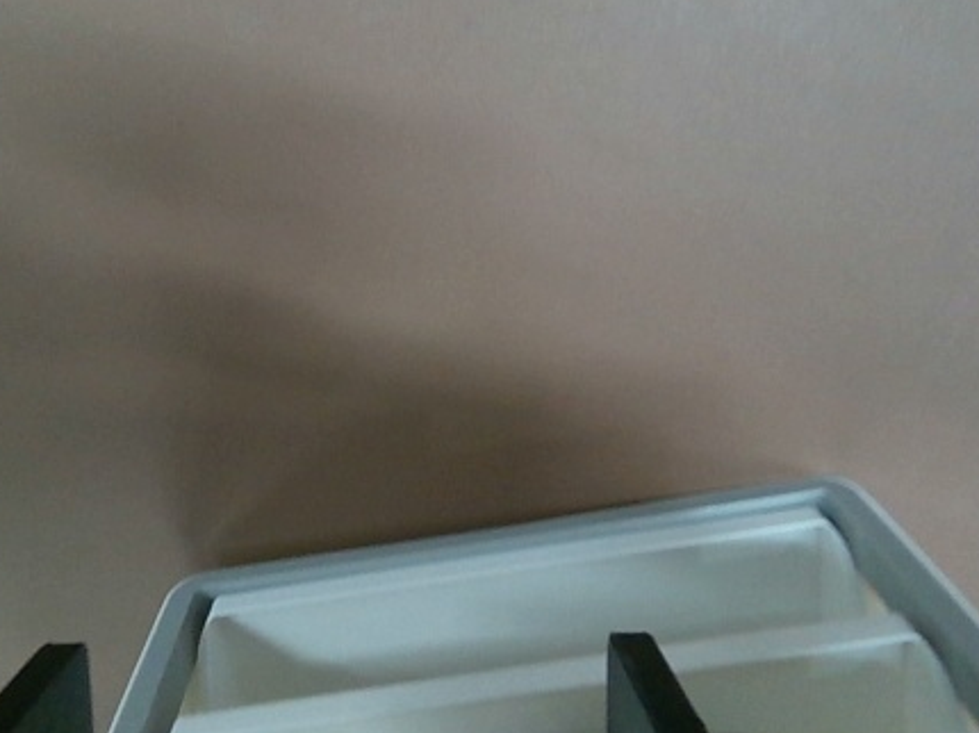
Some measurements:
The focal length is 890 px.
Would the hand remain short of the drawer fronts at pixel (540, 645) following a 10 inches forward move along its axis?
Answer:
no
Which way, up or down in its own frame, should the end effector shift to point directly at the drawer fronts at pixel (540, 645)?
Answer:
It's down in the gripper's frame.
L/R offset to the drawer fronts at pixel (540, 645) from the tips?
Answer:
2.5 inches right or so.
